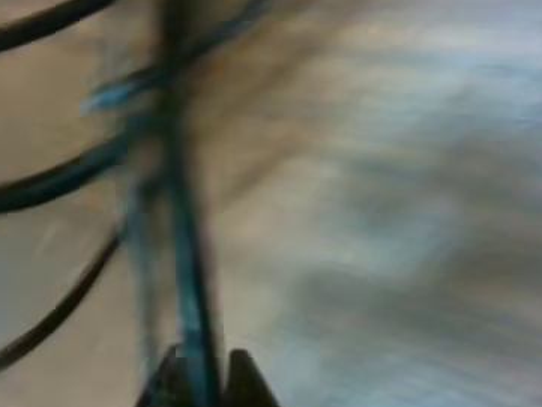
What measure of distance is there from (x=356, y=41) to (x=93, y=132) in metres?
0.10

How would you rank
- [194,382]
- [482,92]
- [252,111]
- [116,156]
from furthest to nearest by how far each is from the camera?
[116,156], [252,111], [482,92], [194,382]

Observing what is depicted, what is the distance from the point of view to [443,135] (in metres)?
0.14

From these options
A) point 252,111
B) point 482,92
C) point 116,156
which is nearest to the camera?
point 482,92

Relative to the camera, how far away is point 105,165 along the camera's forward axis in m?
0.18

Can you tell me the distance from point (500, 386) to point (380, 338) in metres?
0.03

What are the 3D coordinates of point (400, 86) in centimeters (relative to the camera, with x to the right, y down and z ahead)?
(3.5, -3.3, 13.9)

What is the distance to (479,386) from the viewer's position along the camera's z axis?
13.7cm

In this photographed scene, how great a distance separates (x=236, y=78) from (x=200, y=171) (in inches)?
1.30

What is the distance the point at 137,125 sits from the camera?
0.17 metres

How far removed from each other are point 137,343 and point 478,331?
0.11 m

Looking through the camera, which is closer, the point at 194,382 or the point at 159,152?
the point at 194,382

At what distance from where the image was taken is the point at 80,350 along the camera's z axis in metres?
0.19

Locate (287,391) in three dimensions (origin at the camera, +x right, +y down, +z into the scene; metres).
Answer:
(0.005, 0.059, 0.156)

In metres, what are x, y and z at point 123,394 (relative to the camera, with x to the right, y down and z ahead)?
(-0.056, 0.072, 0.180)

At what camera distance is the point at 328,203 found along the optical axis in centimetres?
14.8

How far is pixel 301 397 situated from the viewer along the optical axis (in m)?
0.15

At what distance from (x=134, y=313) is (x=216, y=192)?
0.06 metres

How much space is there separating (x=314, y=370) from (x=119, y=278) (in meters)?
0.08

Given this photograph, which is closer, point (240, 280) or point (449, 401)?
point (449, 401)

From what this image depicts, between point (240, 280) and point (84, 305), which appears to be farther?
point (84, 305)

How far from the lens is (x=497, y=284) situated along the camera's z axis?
0.13 m

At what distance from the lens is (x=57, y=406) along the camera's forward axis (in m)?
0.19
